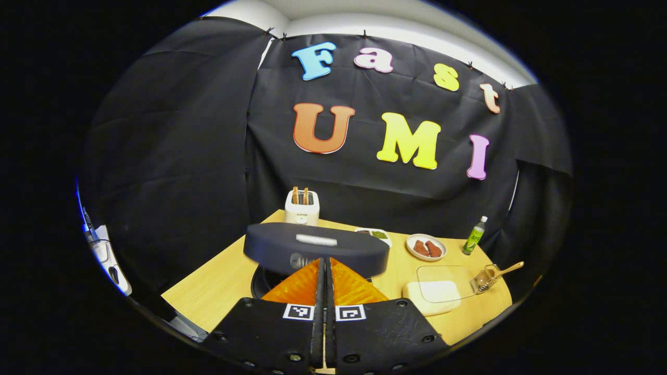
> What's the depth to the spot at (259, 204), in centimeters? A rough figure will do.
roughly 94 centimeters
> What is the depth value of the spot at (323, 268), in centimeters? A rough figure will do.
roughly 12 centimeters
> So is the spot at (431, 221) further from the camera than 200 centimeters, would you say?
no
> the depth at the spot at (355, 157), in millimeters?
roughly 799 millimeters
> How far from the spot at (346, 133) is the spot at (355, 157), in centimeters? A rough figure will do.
roughly 14 centimeters
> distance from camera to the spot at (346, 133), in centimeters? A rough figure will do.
roughly 78 centimeters
